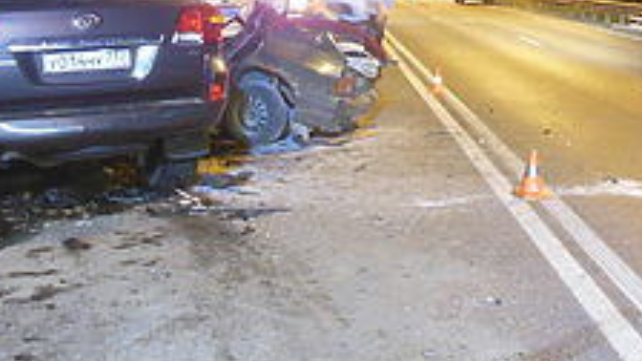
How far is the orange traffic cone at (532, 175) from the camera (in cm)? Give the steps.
Edges: (537, 152), (519, 197)
Real size ≈ 36.0 cm
Apparent size = √((537 − 519)² + (197 − 152)²) = 48 px
Focal length ≈ 1200 px
Distance = focal length × real size / apparent size = 1200 × 36.0 / 48 = 900.0 cm
